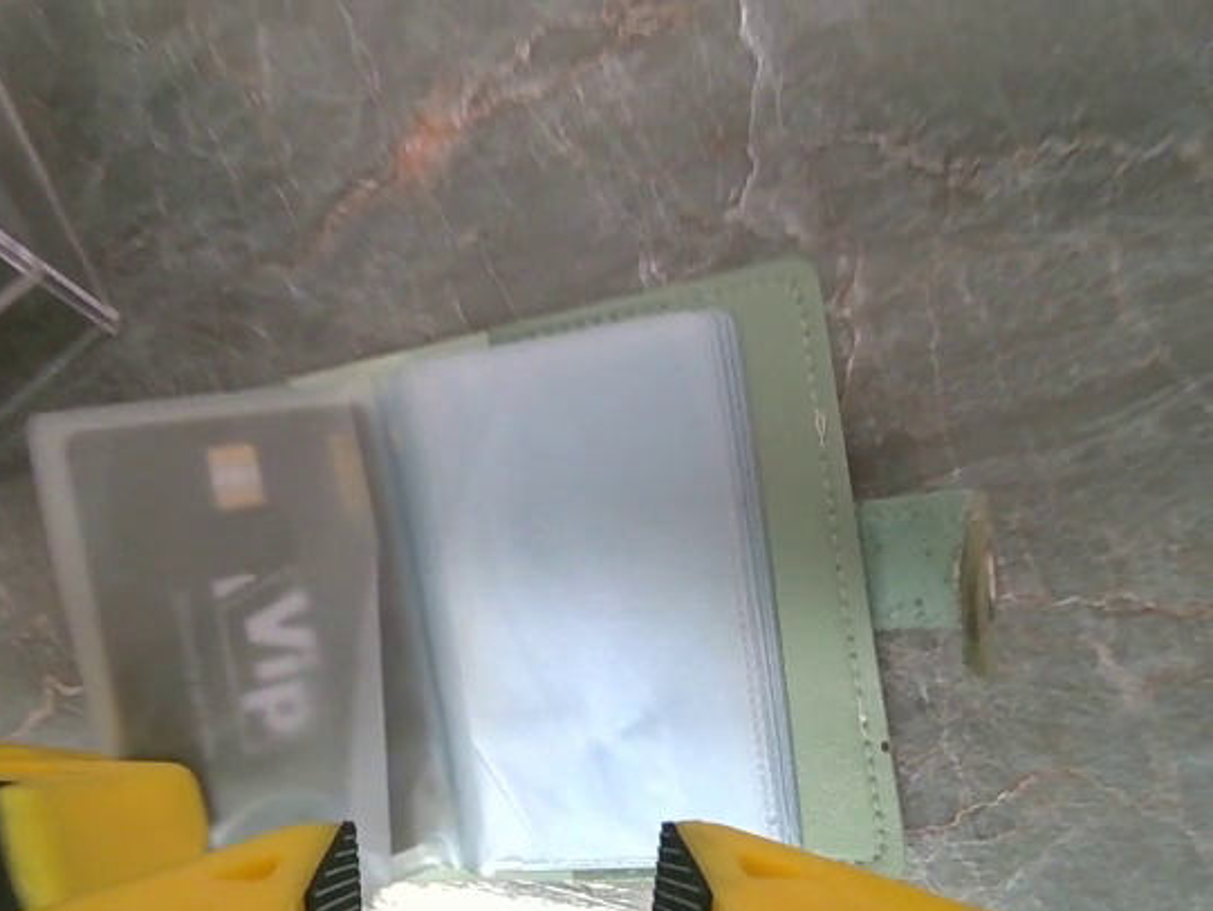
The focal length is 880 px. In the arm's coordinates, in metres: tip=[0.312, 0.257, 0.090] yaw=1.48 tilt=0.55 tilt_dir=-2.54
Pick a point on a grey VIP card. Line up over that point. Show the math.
Grey VIP card: at (238, 618)
Spot straight below the gripper: (646, 717)
Offset right in the image ~ -0.065 m
Offset up in the image ~ 0.018 m
Image right, in the arm's axes = (cos(yaw), sin(yaw)) = (cos(1.48), sin(1.48)) = (0.091, 0.996)
Image up, in the arm's axes = (-sin(yaw), cos(yaw)) = (-0.996, 0.091)
Move = offset right * image right + offset up * image up = -0.065 * (0.091, 0.996) + 0.018 * (-0.996, 0.091) = (-0.024, -0.063) m
New position = tip + move = (0.312, 0.257) + (-0.024, -0.063) = (0.288, 0.194) m
Distance to move = sqrt((-0.024)**2 + (-0.063)**2) = 0.067 m
Lined up before the move (within 0.02 m)? 0.067 >= 0.02, so no
